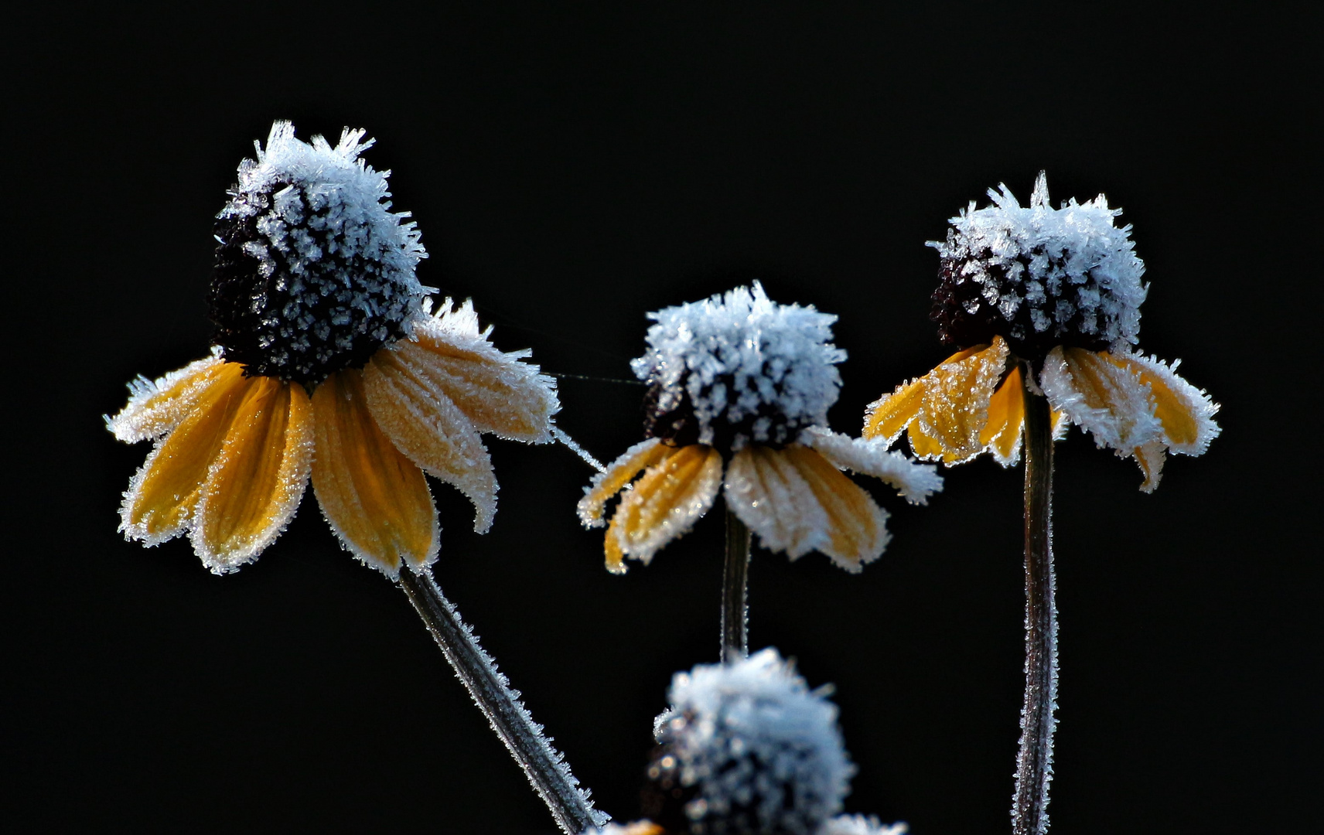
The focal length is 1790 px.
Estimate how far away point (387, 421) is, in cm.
13.1
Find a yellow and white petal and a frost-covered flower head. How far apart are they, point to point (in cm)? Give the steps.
Yellow and white petal: pixel (368, 481), depth ≈ 13.0 cm
Frost-covered flower head: pixel (325, 380), depth ≈ 13.5 cm
Offset in the image plane ≈ 0.8 cm
Depth offset = 13.5 - 13.0 = 0.5 cm
Straight-line distance = √(offset in the image plane² + depth offset²) = √(0.8² + 0.5²) = 0.9 cm
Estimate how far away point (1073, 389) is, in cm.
13.1
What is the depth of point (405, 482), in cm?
13.1
